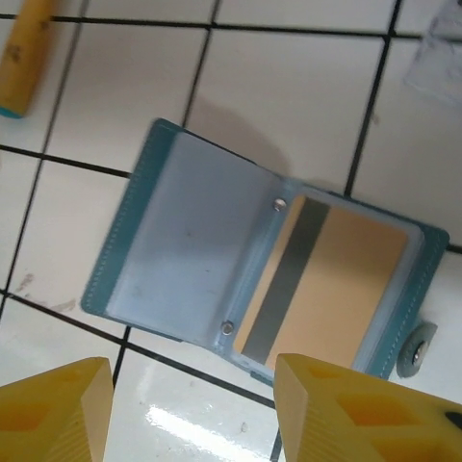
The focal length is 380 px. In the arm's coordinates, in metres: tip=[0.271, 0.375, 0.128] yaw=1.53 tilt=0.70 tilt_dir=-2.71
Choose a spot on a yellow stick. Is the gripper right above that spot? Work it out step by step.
Yellow stick: at (21, 53)
Spot straight below the gripper: (267, 331)
Gap right in the picture ≈ -0.150 m
Gap up in the picture ≈ 0.180 m
Picture right, in the arm's axes = (cos(yaw), sin(yaw)) = (cos(1.53), sin(1.53)) = (0.041, 0.999)
Picture up, in the arm's axes = (-sin(yaw), cos(yaw)) = (-0.999, 0.041)
Move = gap right * picture right + gap up * picture up = -0.150 * (0.041, 0.999) + 0.180 * (-0.999, 0.041) = (-0.186, -0.142) m
Goal = tip + move = (0.271, 0.375) + (-0.186, -0.142) = (0.085, 0.233) m
Distance to move = sqrt((-0.186)^2 + (-0.142)^2) = 0.234 m
Lined up (within 0.02 m)? 0.234 >= 0.02, so no
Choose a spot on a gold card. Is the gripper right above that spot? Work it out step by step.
Gold card: at (329, 289)
Spot straight below the gripper: (267, 331)
Gap right in the picture ≈ 0.031 m
Gap up in the picture ≈ 0.020 m
Picture right, in the arm's axes = (cos(yaw), sin(yaw)) = (cos(1.53), sin(1.53)) = (0.041, 0.999)
Picture up, in the arm's axes = (-sin(yaw), cos(yaw)) = (-0.999, 0.041)
Move = gap right * picture right + gap up * picture up = 0.031 * (0.041, 0.999) + 0.020 * (-0.999, 0.041) = (-0.019, 0.032) m
Goal = tip + move = (0.271, 0.375) + (-0.019, 0.032) = (0.252, 0.407) m
Distance to move = sqrt((-0.019)^2 + 0.032^2) = 0.037 m
Lined up (within 0.02 m)? 0.037 >= 0.02, so no
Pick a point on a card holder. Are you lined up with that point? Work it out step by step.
Card holder: at (194, 251)
Spot straight below the gripper: (267, 331)
Gap right in the picture ≈ -0.031 m
Gap up in the picture ≈ 0.040 m
Picture right, in the arm's axes = (cos(yaw), sin(yaw)) = (cos(1.53), sin(1.53)) = (0.041, 0.999)
Picture up, in the arm's axes = (-sin(yaw), cos(yaw)) = (-0.999, 0.041)
Move = gap right * picture right + gap up * picture up = -0.031 * (0.041, 0.999) + 0.040 * (-0.999, 0.041) = (-0.041, -0.029) m
Goal = tip + move = (0.271, 0.375) + (-0.041, -0.029) = (0.230, 0.346) m
Distance to move = sqrt((-0.041)^2 + (-0.029)^2) = 0.050 m
Lined up (within 0.02 m)? 0.050 >= 0.02, so no
